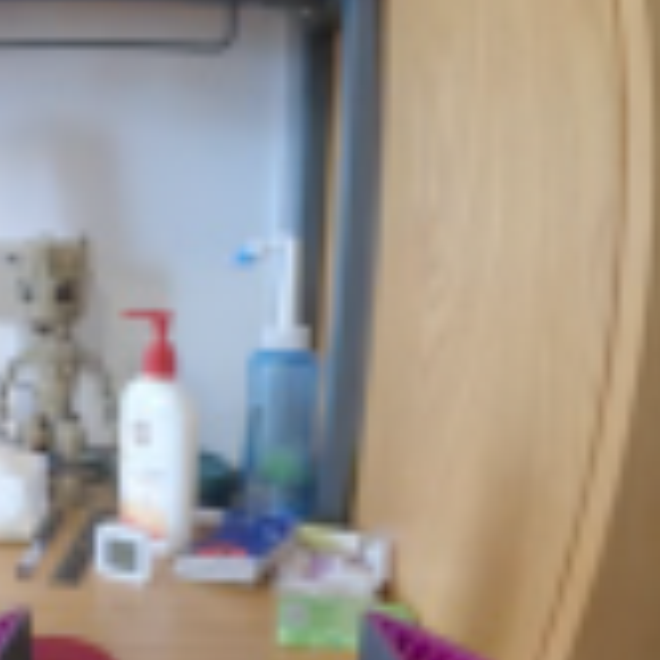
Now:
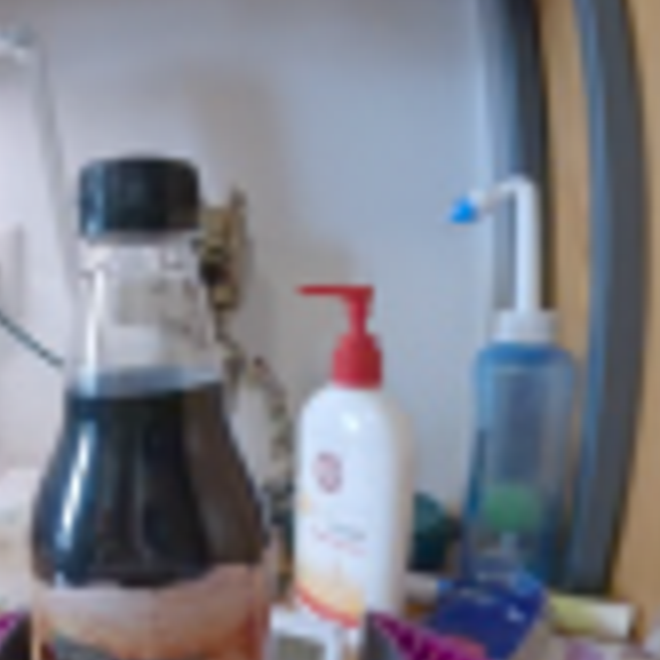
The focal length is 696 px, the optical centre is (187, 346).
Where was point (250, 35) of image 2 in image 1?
[103, 102]
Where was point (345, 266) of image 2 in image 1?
[164, 284]
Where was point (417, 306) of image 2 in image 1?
[218, 315]
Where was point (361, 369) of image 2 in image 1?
[163, 366]
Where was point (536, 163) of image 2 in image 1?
[314, 209]
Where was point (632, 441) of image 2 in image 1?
[359, 420]
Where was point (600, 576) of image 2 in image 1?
[338, 512]
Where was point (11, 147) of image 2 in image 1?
out of view
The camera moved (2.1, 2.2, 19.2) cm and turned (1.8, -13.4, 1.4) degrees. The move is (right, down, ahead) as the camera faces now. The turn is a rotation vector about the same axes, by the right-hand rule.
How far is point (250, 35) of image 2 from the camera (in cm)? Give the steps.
Match in image 1: (103, 102)
Lens distortion: too large to triangulate
Depth ~ 56.9 cm
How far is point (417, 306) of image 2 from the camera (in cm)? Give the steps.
Match in image 1: (218, 315)
Lens distortion: too large to triangulate
Depth ~ 57.8 cm
